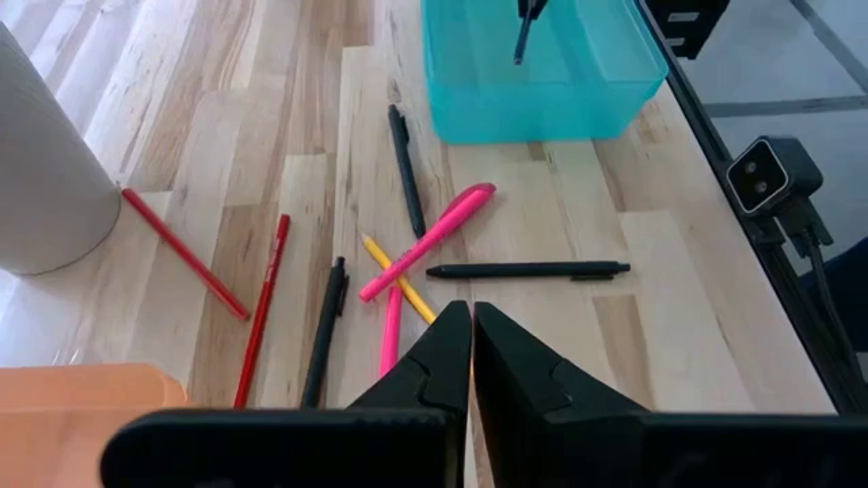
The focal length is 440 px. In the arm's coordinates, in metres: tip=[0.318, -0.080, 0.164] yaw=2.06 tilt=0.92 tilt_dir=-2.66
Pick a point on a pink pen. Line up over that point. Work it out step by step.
Pink pen: pixel (468, 202)
Going straight down, the gripper lands at: (455, 441)
Offset right in the picture ≈ 0.013 m
Offset up in the picture ≈ 0.165 m
Picture right, in the arm's axes = (cos(yaw), sin(yaw)) = (cos(2.06), sin(2.06)) = (-0.470, 0.883)
Picture up, in the arm's axes = (-sin(yaw), cos(yaw)) = (-0.883, -0.470)
Move = offset right × picture right + offset up × picture up = 0.013 × (-0.470, 0.883) + 0.165 × (-0.883, -0.470) = (-0.152, -0.066) m
Target = tip + move = (0.318, -0.080) + (-0.152, -0.066) = (0.166, -0.146) m
Length of the move = √((-0.152)² + (-0.066)²) = 0.166 m
Lined up before moving (within 0.02 m)? 0.166 ≥ 0.02, so no
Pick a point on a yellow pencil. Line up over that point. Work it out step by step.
Yellow pencil: pixel (381, 258)
Going straight down, the gripper lands at: (455, 441)
Offset right in the picture ≈ -0.051 m
Offset up in the picture ≈ 0.121 m
Picture right, in the arm's axes = (cos(yaw), sin(yaw)) = (cos(2.06), sin(2.06)) = (-0.470, 0.883)
Picture up, in the arm's axes = (-sin(yaw), cos(yaw)) = (-0.883, -0.470)
Move = offset right × picture right + offset up × picture up = -0.051 × (-0.470, 0.883) + 0.121 × (-0.883, -0.470) = (-0.083, -0.102) m
Target = tip + move = (0.318, -0.080) + (-0.083, -0.102) = (0.235, -0.182) m
Length of the move = √((-0.083)² + (-0.102)²) = 0.132 m
Lined up before moving (within 0.02 m)? 0.132 ≥ 0.02, so no
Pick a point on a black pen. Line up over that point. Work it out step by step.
Black pen: pixel (339, 279)
Going straight down, the gripper lands at: (455, 441)
Offset right in the picture ≈ -0.079 m
Offset up in the picture ≈ 0.103 m
Picture right, in the arm's axes = (cos(yaw), sin(yaw)) = (cos(2.06), sin(2.06)) = (-0.470, 0.883)
Picture up, in the arm's axes = (-sin(yaw), cos(yaw)) = (-0.883, -0.470)
Move = offset right × picture right + offset up × picture up = -0.079 × (-0.470, 0.883) + 0.103 × (-0.883, -0.470) = (-0.054, -0.118) m
Target = tip + move = (0.318, -0.080) + (-0.054, -0.118) = (0.264, -0.198) m
Length of the move = √((-0.054)² + (-0.118)²) = 0.130 m
Lined up before moving (within 0.02 m)? 0.130 ≥ 0.02, so no
